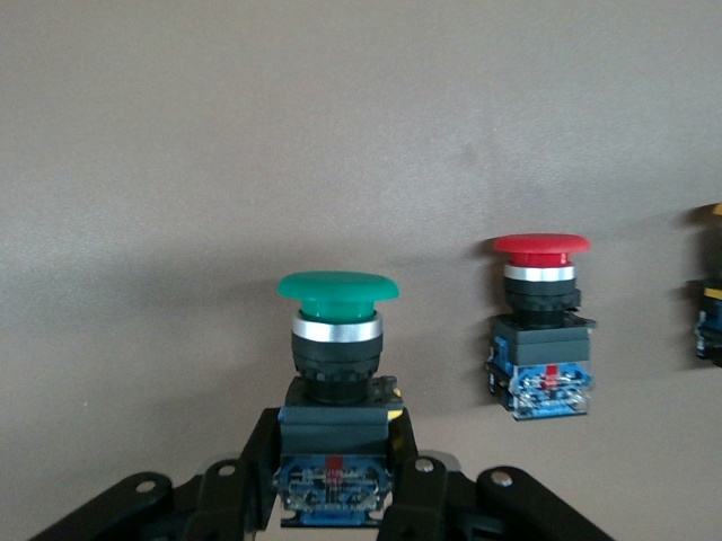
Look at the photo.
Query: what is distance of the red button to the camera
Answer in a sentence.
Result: I'd say 7.3in.
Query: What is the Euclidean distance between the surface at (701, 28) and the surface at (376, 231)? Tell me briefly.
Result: Estimated: 6.9in.
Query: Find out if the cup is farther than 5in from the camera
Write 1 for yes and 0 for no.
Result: I can't tell, because I don't see any cup.
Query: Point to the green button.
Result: (337, 373)
